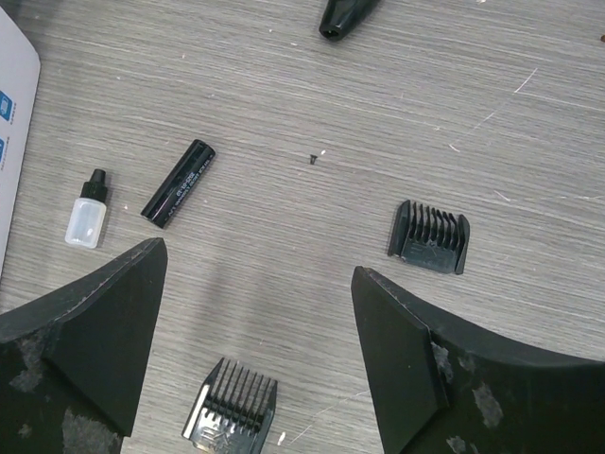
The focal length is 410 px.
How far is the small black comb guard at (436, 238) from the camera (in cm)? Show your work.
True span ~ 5.0 cm
Edges: (393, 227), (466, 247)
Apparent span = sqrt((466 - 393)**2 + (247 - 227)**2) = 76 px
Distance from the camera = focal length * true span / apparent span = 410 * 5.0 / 76 = 27.0 cm
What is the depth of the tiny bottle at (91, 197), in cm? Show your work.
True span ~ 5.4 cm
Edges: (79, 246), (99, 169)
Apparent span = sqrt((99 - 79)**2 + (246 - 169)**2) = 80 px
Distance from the camera = focal length * true span / apparent span = 410 * 5.4 / 80 = 27.7 cm
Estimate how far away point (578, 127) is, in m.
0.30
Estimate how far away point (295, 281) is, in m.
0.28
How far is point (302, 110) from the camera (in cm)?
30.4
